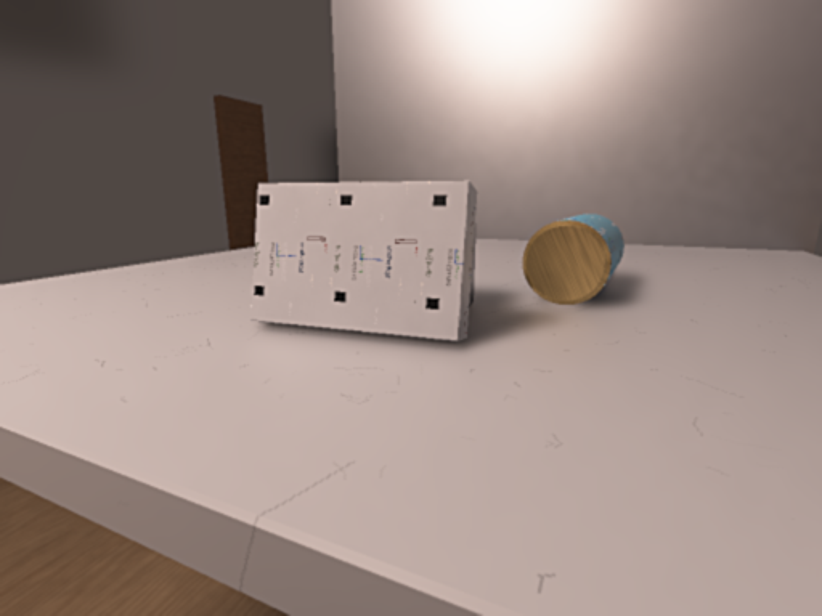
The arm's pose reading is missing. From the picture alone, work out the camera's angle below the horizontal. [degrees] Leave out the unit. 14
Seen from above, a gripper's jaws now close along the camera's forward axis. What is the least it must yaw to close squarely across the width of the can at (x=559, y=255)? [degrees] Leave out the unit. 61
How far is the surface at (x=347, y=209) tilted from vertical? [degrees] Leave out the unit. 13
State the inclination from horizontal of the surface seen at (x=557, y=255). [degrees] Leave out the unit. 90
